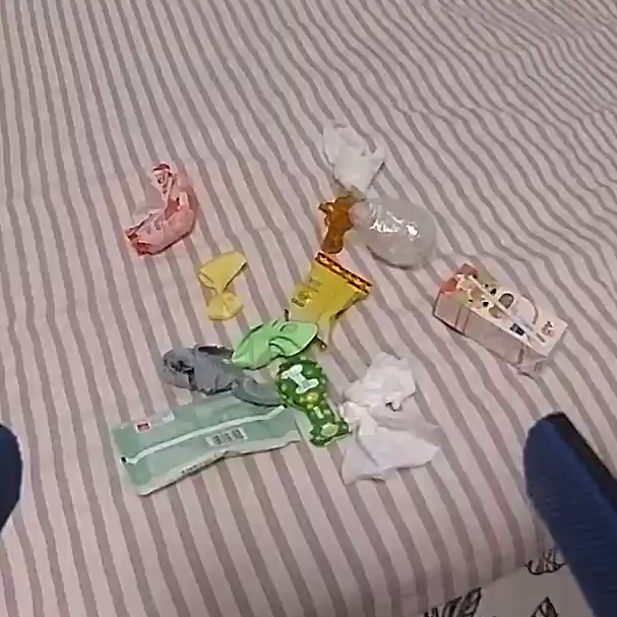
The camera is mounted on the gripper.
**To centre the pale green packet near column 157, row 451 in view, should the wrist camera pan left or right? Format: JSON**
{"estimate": "left"}

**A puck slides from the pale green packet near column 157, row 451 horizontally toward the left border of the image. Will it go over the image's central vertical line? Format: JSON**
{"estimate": "no"}

